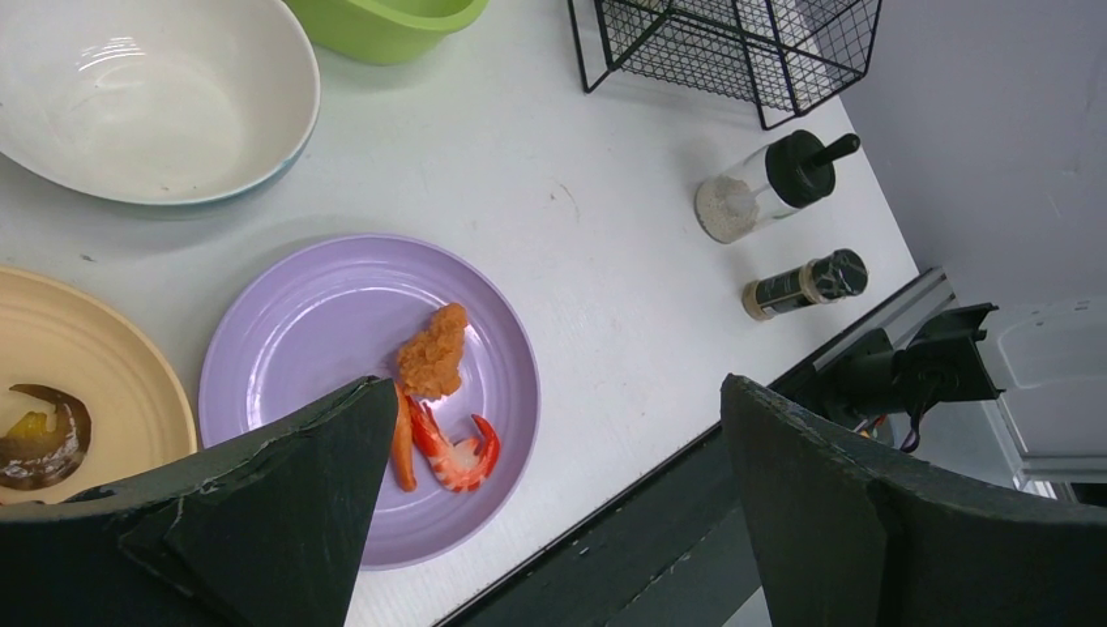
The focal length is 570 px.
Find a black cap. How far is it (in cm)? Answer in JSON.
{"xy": [796, 157], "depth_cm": 45.1}
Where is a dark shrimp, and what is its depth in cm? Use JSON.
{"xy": [39, 460], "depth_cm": 26.0}
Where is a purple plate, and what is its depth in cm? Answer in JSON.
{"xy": [316, 325], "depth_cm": 33.8}
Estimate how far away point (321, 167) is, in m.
0.37
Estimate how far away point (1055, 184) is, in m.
0.64
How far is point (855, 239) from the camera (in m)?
0.66
